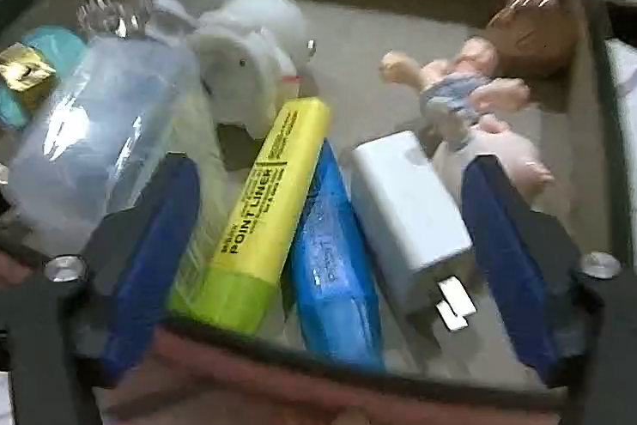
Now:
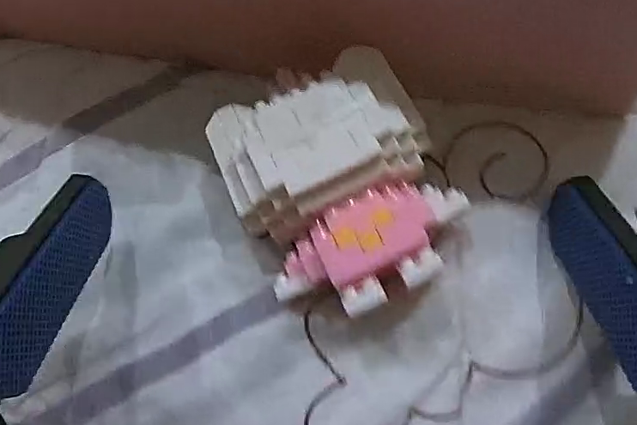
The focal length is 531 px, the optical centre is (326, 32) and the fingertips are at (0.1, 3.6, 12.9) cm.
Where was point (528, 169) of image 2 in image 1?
out of view
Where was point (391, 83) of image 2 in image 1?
out of view
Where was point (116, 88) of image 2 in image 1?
[146, 388]
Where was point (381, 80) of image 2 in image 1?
out of view
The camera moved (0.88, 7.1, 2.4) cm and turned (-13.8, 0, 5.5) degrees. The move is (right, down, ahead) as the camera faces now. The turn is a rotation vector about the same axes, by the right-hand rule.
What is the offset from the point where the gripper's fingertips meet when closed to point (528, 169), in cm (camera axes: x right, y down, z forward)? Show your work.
Match in image 1: out of view, so can't triangulate
Depth ≈ 11.5 cm
Right of the camera ≈ 4.7 cm
Down from the camera ≈ 3.2 cm
From the fingertips = (right, down, depth) - fingertips = (4.7, 3.2, 11.5) - (0.1, 3.6, 12.9) = (4.6, -0.4, -1.4) cm
Between the fingers? maybe
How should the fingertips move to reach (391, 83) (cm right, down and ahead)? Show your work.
Match in image 1: out of view, so can't triangulate
Depth ≈ 11.1 cm
Right of the camera = (x - centre x) × depth / focal length = (391 - 326) × 11.1 / 531 = 1.4 cm
Down from the camera = (y - centre y) × depth / focal length = (83 - 32) × 11.1 / 531 = 1.1 cm
From the fingertips = (right, down, depth) - fingertips = (1.4, 1.1, 11.1) - (0.1, 3.6, 12.9) = (1.3, -2.5, -1.8) cm
Between the fingers? no
